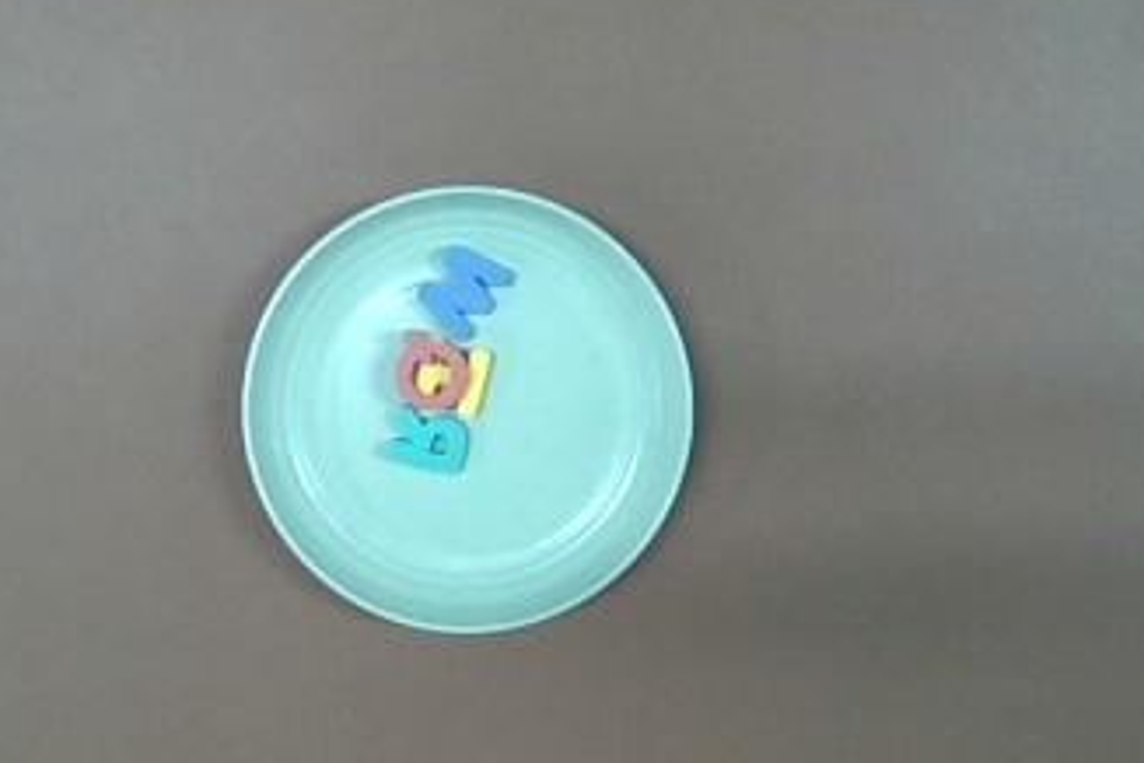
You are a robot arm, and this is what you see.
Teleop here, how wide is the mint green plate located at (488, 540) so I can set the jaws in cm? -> 19.8
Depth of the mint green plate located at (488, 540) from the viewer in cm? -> 62.6
